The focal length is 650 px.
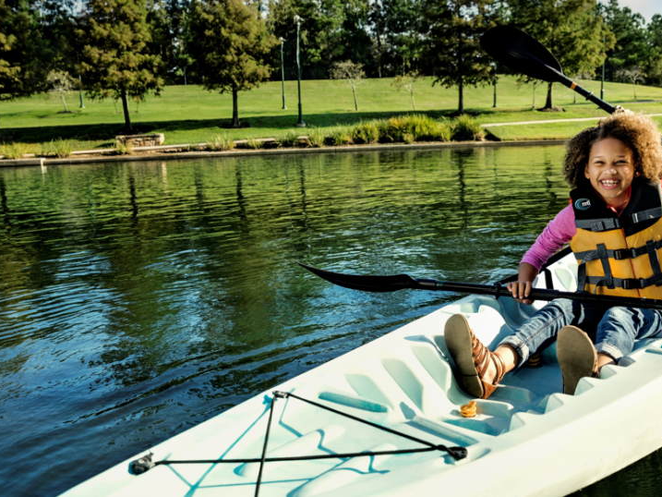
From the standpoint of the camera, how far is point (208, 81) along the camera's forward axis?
36149 millimetres

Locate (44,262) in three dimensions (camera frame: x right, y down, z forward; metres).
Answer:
(-3.76, 0.19, 8.81)

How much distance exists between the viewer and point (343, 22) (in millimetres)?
74798

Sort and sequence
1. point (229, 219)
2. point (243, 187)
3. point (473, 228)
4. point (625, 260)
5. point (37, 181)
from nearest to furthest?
point (625, 260) < point (473, 228) < point (229, 219) < point (243, 187) < point (37, 181)

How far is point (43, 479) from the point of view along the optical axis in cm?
352

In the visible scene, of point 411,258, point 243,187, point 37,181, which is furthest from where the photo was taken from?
point 37,181

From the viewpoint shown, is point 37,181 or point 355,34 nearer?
point 37,181

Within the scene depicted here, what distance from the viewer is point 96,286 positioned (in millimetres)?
7394

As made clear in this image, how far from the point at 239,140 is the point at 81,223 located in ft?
62.4

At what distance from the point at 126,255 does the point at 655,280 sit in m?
7.17

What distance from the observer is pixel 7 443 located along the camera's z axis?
395 cm

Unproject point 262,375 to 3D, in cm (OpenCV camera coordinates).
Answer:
(-48, 91, 468)

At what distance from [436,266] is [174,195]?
370 inches

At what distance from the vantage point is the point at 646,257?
3441 millimetres

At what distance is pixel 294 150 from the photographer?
27010 millimetres

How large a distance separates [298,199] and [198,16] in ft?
82.6

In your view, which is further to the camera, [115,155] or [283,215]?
[115,155]

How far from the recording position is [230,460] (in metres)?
2.67

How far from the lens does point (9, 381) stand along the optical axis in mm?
4901

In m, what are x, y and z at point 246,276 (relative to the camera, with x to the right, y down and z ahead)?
(-0.97, 0.32, 7.56)

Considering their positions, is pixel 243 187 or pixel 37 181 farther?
pixel 37 181

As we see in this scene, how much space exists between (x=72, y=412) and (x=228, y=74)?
32865 millimetres

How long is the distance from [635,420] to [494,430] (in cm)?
65
